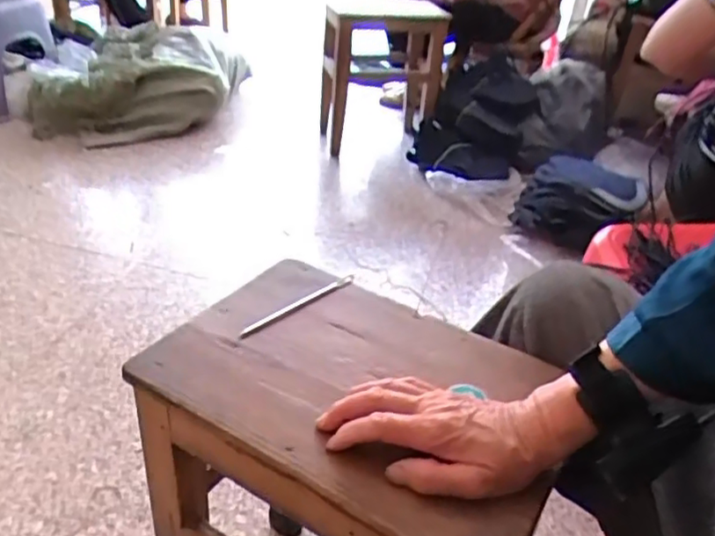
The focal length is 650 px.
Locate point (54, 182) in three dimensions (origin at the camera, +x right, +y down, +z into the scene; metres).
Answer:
(-0.899, -0.255, 1.906)

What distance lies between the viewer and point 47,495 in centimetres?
90.1

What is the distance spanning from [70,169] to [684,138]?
5.475 ft

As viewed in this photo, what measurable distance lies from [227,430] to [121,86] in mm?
2220

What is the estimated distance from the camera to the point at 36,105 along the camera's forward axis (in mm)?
2535

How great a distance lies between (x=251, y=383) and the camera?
20.56 inches

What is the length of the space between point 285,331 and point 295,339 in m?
0.016

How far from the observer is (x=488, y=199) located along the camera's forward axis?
174.7 cm

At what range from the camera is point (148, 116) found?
2.374 metres

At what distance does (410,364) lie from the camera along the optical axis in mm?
572

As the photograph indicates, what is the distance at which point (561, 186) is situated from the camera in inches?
62.44

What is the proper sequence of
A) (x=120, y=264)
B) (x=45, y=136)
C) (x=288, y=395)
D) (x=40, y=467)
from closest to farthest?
(x=288, y=395) < (x=40, y=467) < (x=120, y=264) < (x=45, y=136)

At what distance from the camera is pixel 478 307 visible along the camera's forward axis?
1.376 m

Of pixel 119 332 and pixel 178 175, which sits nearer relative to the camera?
pixel 119 332

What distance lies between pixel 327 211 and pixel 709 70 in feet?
2.935

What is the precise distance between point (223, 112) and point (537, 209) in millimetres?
1249

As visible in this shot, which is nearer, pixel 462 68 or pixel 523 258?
pixel 523 258

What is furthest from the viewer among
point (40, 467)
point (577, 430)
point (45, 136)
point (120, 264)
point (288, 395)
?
point (45, 136)

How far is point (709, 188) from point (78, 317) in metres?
1.160

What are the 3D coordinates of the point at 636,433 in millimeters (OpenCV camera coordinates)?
(193, 115, 461)

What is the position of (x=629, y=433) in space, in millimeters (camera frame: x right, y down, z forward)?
(187, 114, 458)

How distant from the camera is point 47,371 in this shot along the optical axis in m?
1.132

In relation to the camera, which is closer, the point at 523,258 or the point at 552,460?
the point at 552,460
